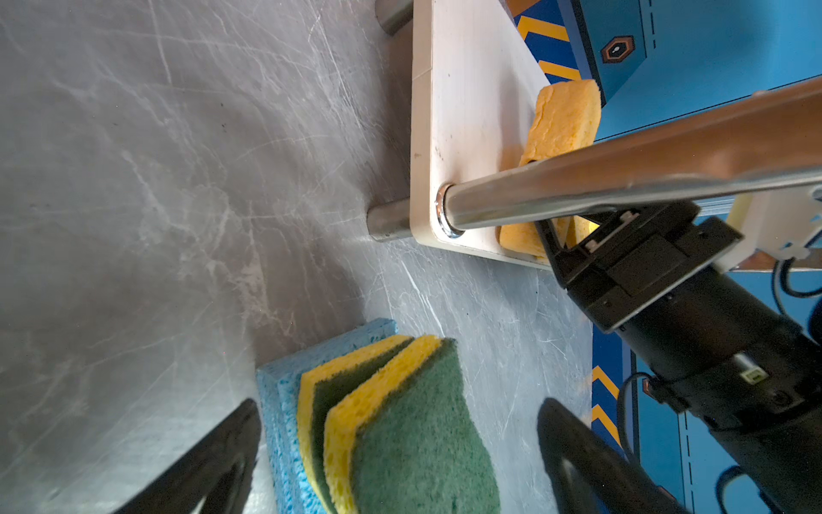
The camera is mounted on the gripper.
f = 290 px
- which way in the cam pic up or down so the jaws face the yellow sponge near <569, 108>
- Up.
- How far the fingers are from the green-topped sponge near <406, 454>? Give it in cm. Round it.
- Roughly 3 cm.
- sideways move needed to align with the light blue sponge near <278, 375>? Give it in cm. Round it.
- Left: 5 cm.
- How deep is the yellow sponge near <569, 108> relative to the fingertips, in the gripper's pointing direction? Give it in cm. Round it.
- Roughly 15 cm.
- how far left-right is the yellow sponge near <569, 108> relative to the hand
Give it in cm. Round it.
- Right: 11 cm.
- Work out how far the light blue sponge near <278, 375> is from the camera's viewpoint. Give it in cm. Round it.
- Roughly 13 cm.
